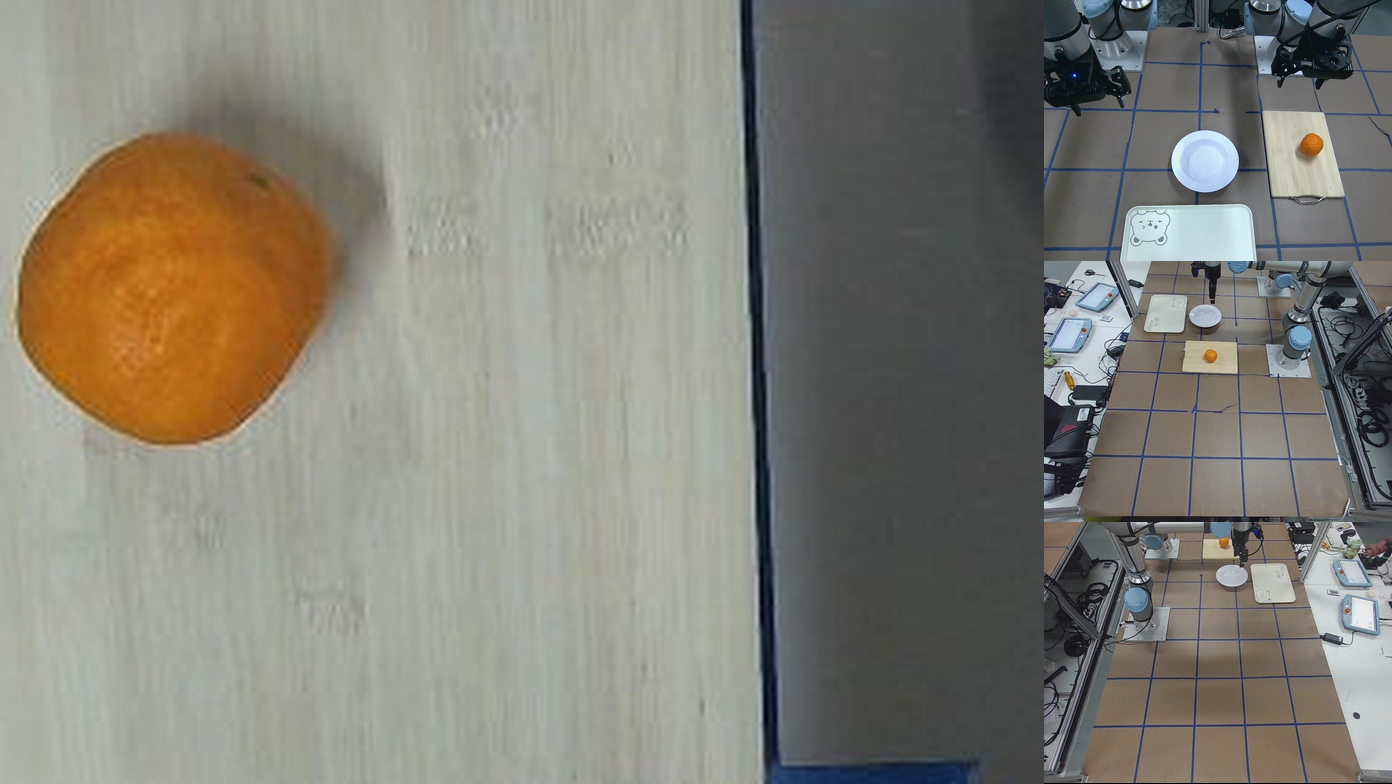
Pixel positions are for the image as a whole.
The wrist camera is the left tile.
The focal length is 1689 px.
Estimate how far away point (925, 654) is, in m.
0.50
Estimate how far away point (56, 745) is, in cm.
49.5
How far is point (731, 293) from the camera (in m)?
0.47
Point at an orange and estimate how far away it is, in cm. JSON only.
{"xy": [176, 290], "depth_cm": 40.9}
